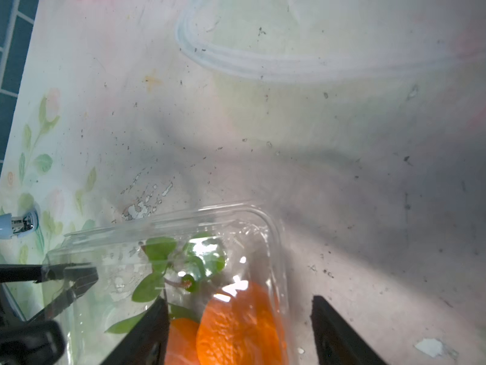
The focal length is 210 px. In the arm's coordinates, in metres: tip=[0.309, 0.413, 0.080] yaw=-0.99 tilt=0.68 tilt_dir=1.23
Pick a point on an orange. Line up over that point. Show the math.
Orange: pixel (237, 338)
Where the gripper would land: (273, 266)
Gap right in the image ≈ -0.008 m
Gap up in the image ≈ -0.027 m
Image right, in the arm's axes = (cos(yaw), sin(yaw)) = (cos(-0.99), sin(-0.99)) = (0.549, -0.836)
Image up, in the arm's axes = (-sin(yaw), cos(yaw)) = (0.836, 0.549)
Move = gap right × image right + gap up × image up = -0.008 × (0.549, -0.836) + (-0.027) × (0.836, 0.549) = (-0.027, -0.008) m
Goal = tip + move = (0.309, 0.413) + (-0.027, -0.008) = (0.282, 0.405) m
Distance to move = √((-0.027)² + (-0.008)²) = 0.028 m
Lined up before the move (within 0.02 m)? 0.028 ≥ 0.02, so no
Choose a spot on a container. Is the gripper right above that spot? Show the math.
Container: pixel (220, 283)
Where the gripper would land: (273, 266)
Gap right in the image ≈ -0.038 m
Gap up in the image ≈ -0.014 m
Image right, in the arm's axes = (cos(yaw), sin(yaw)) = (cos(-0.99), sin(-0.99)) = (0.549, -0.836)
Image up, in the arm's axes = (-sin(yaw), cos(yaw)) = (0.836, 0.549)
Move = gap right × image right + gap up × image up = -0.038 × (0.549, -0.836) + (-0.014) × (0.836, 0.549) = (-0.033, 0.024) m
Goal = tip + move = (0.309, 0.413) + (-0.033, 0.024) = (0.276, 0.437) m
Distance to move = √((-0.033)² + 0.024²) = 0.041 m
Lined up (within 0.02 m)? 0.041 ≥ 0.02, so no
